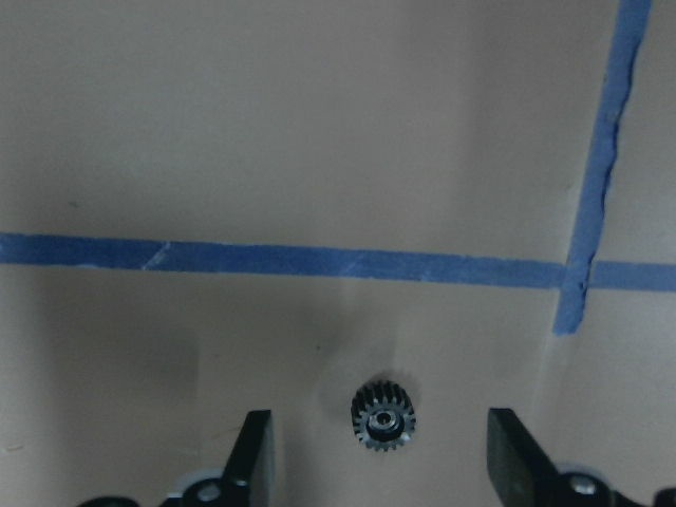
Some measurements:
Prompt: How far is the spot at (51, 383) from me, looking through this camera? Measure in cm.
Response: Approximately 18.0 cm.

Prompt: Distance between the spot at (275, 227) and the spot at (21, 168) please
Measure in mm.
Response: Close to 83 mm.

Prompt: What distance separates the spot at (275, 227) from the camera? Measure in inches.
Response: Estimated at 6.6 in.

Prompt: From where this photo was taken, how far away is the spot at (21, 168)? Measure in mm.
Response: Looks like 158 mm.

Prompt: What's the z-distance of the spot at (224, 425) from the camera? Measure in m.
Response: It's about 0.190 m away.

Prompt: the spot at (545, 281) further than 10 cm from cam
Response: Yes

